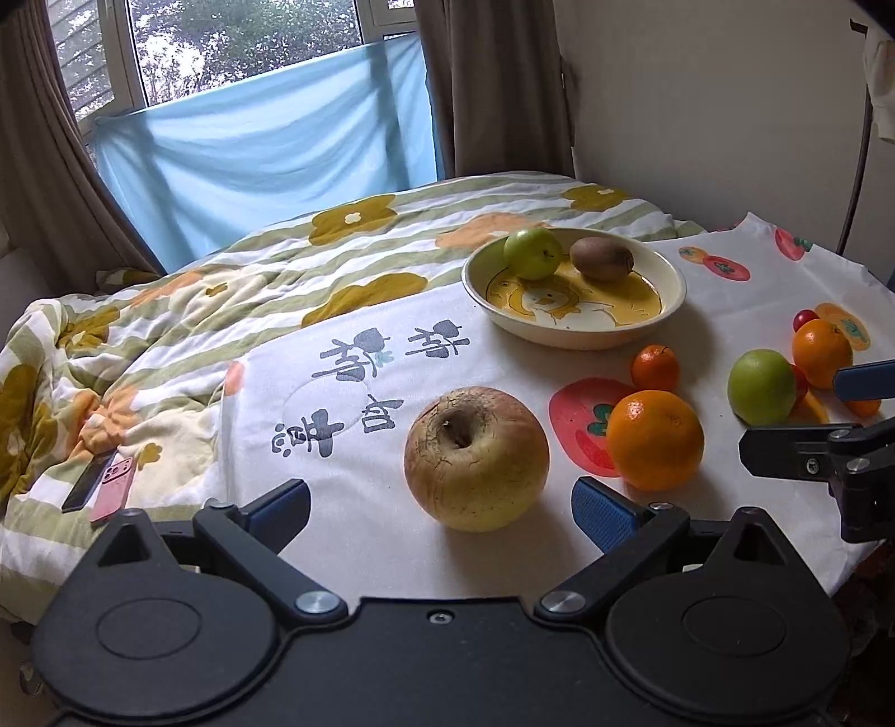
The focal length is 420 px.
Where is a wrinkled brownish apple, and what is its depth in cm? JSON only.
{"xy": [476, 453], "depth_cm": 18.5}
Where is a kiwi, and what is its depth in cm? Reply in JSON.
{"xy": [601, 258], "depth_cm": 35.7}
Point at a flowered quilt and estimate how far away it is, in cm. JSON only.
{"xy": [132, 372], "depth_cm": 76.3}
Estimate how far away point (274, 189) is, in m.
1.38
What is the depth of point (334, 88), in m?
1.22
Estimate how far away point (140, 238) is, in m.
1.23
